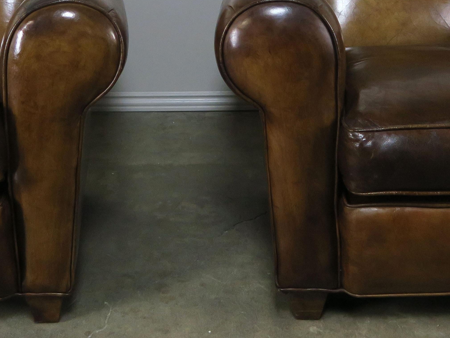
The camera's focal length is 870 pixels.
What's the distance from my viewpoint to the wooden block foot near (45, 307) in metres? Tell me briefly.
Approximately 1.56 meters.
How wide is the chair leg near (307, 304), so I know how far to open the claw in metres? Tell me briefly.
roughly 0.06 meters
Teleop here, how wide is the wooden block foot near (45, 307) so I can set the jaws in metres? Answer in a sentence.
I'd put it at 0.06 meters.
